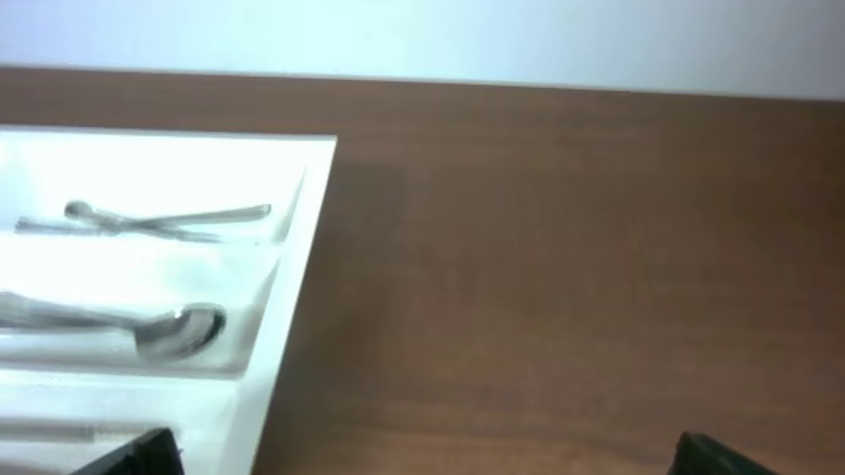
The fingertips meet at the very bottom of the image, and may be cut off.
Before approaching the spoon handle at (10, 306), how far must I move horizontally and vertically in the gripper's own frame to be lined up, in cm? left 30.1 centimeters, then down 10.3 centimeters
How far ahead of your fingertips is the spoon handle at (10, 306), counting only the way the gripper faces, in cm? approximately 24.5 centimeters
